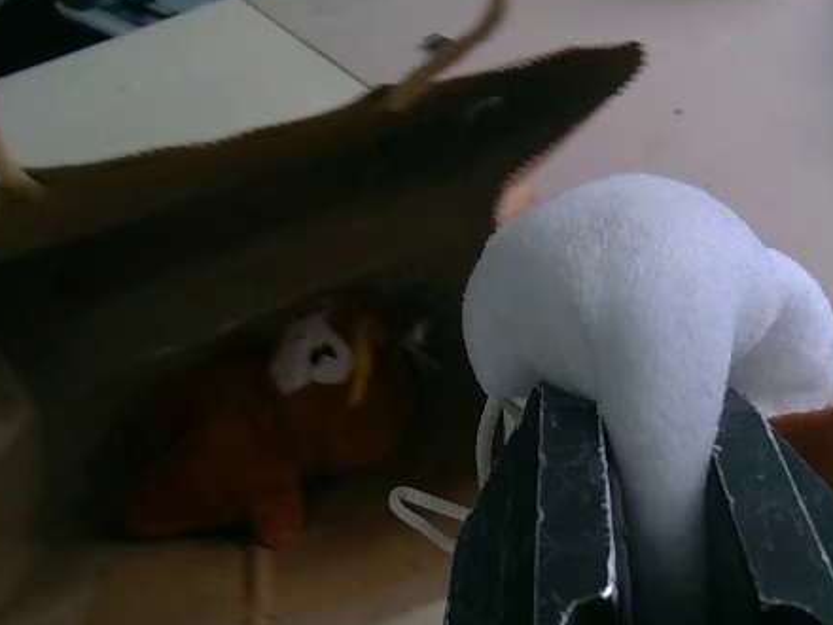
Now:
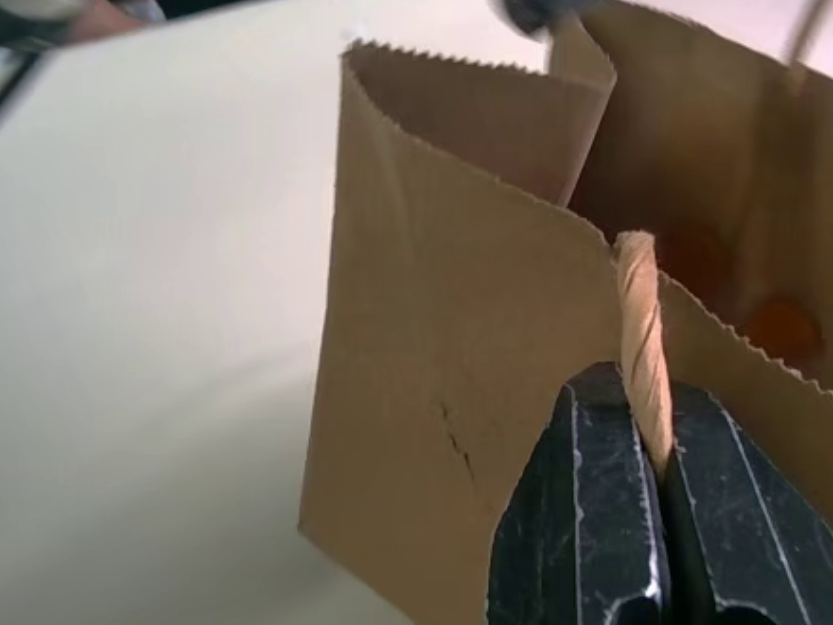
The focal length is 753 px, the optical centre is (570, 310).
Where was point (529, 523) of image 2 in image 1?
on the gripper
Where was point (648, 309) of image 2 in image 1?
moved
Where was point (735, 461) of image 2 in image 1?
on the gripper
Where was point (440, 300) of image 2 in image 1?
out of view
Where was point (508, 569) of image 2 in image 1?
on the gripper
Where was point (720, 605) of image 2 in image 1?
on the gripper
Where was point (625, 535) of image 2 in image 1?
on the gripper
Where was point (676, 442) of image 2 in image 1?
on the gripper
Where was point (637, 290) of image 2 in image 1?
moved
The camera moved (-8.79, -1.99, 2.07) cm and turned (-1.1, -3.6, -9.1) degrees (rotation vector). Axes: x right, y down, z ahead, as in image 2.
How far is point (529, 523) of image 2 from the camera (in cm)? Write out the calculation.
Match in image 1: it moves with the camera, so can't triangulate
Estimated depth ≈ 6.5 cm
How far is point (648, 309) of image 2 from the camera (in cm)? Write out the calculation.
Match in image 1: it moved, so can't triangulate
Estimated depth ≈ 8.2 cm
